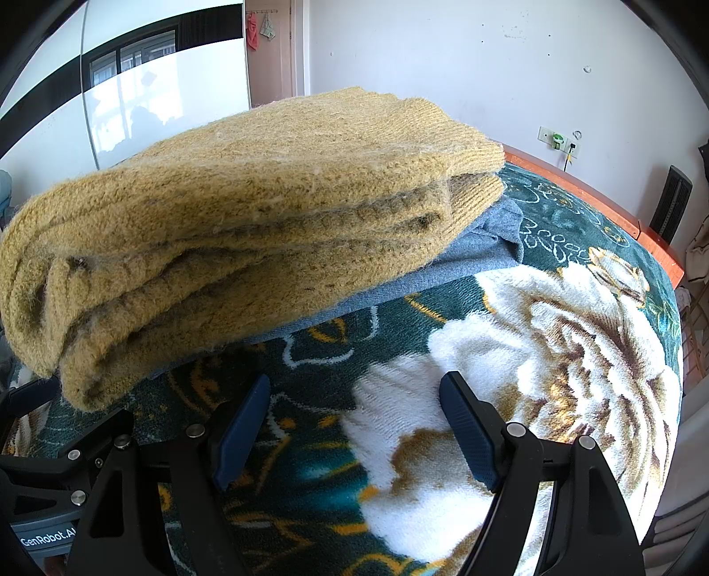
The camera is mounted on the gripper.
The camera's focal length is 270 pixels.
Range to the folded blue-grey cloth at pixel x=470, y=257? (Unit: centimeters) 19.0 cm
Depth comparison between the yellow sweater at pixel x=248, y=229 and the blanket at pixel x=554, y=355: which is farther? the blanket
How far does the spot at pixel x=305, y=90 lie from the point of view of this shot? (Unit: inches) 95.1 in
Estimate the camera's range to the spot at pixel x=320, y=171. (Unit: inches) 3.8 in
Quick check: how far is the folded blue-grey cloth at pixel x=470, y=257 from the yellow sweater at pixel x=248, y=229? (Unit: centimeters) 15.9 cm
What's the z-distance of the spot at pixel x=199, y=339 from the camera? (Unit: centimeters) 10.4 cm
